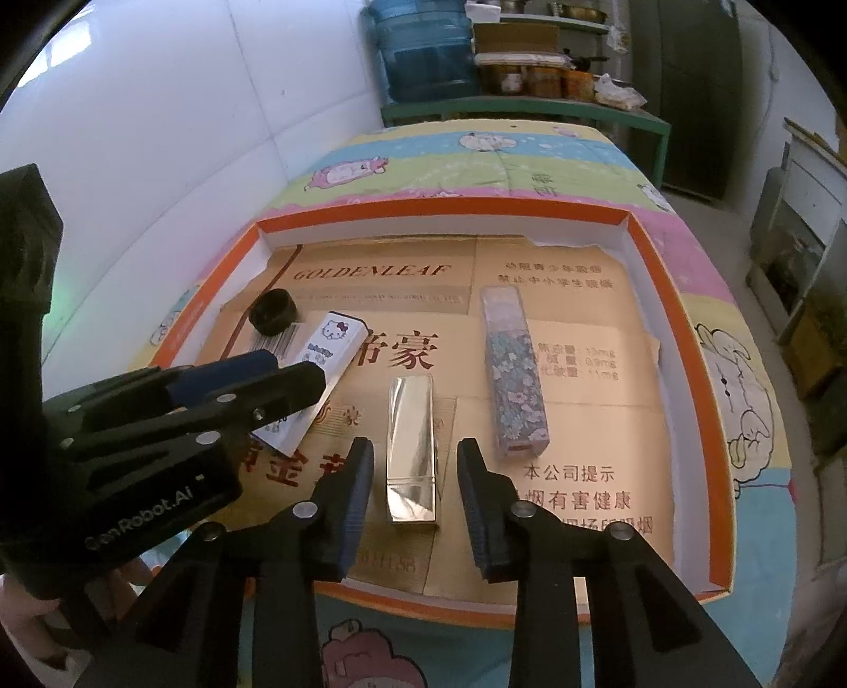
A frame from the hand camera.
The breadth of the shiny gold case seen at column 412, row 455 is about 1.8 centimetres.
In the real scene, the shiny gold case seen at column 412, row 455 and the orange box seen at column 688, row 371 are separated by 13.0 centimetres, point to point.
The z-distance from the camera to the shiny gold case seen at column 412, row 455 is 11.6 centimetres.
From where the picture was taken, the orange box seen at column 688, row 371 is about 11.2 centimetres away.
